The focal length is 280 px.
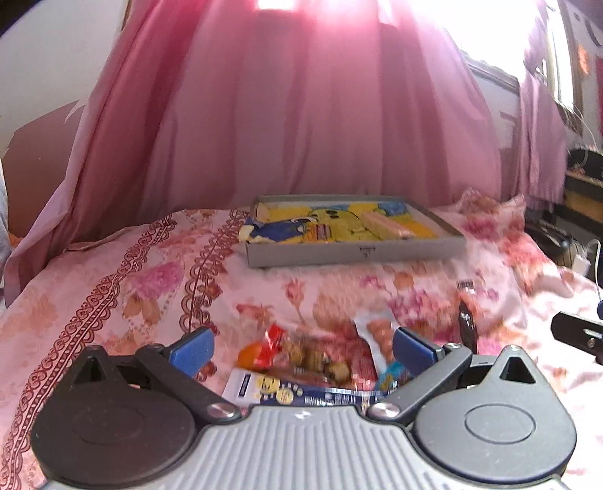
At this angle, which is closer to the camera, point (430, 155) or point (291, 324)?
point (291, 324)

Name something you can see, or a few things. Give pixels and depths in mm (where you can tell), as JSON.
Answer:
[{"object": "pale pink pack", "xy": [384, 224], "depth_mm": 447}, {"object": "red-orange wrapper", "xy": [264, 347], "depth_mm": 282}, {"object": "blue-and-white packet", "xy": [286, 392], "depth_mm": 247}, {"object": "yellow bar", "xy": [319, 234]}]

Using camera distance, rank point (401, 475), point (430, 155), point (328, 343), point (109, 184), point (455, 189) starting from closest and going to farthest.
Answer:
point (401, 475)
point (328, 343)
point (109, 184)
point (455, 189)
point (430, 155)

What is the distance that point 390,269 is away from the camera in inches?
15.32

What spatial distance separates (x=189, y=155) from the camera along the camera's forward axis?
54.2 centimetres

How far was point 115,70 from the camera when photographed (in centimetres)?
31.8

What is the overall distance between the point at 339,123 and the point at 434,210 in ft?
0.99

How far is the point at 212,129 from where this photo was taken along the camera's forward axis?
54.8 cm

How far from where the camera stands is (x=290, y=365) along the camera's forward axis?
0.27m

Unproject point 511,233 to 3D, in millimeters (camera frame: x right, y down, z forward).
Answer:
(499, -69, 532)

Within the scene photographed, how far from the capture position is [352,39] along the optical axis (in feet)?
1.61

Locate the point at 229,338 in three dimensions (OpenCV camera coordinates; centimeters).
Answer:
(-8.7, 8.9, 30.9)

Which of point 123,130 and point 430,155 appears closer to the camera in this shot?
point 123,130

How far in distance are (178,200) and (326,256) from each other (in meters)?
0.40

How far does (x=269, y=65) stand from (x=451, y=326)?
2.168ft

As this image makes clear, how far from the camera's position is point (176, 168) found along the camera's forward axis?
1.782ft

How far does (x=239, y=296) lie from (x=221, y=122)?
0.44m

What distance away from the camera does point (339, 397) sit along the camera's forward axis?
249 millimetres
